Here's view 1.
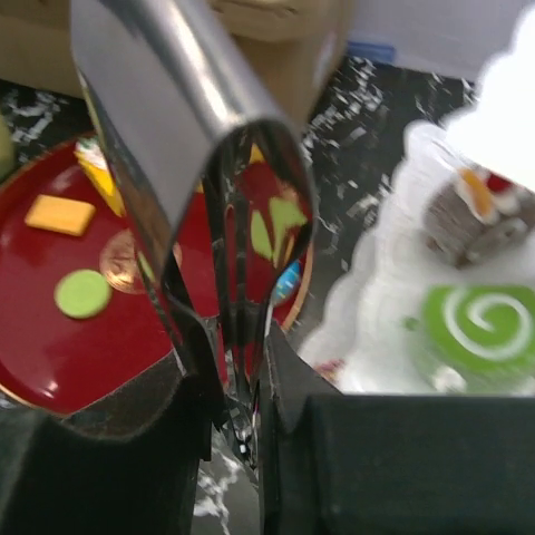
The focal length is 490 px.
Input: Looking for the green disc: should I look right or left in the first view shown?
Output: Left
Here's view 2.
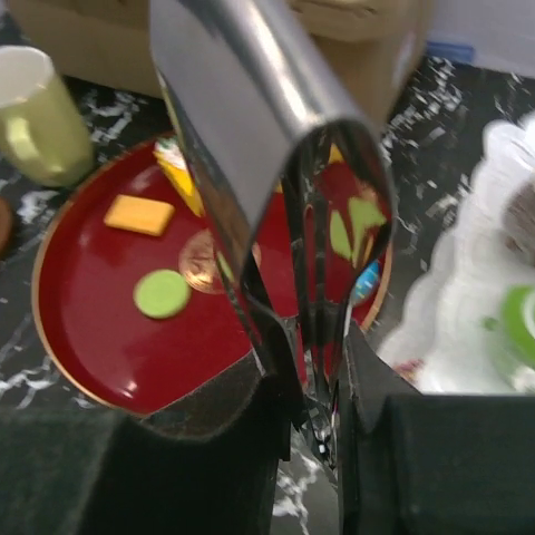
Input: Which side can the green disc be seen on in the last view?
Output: Left
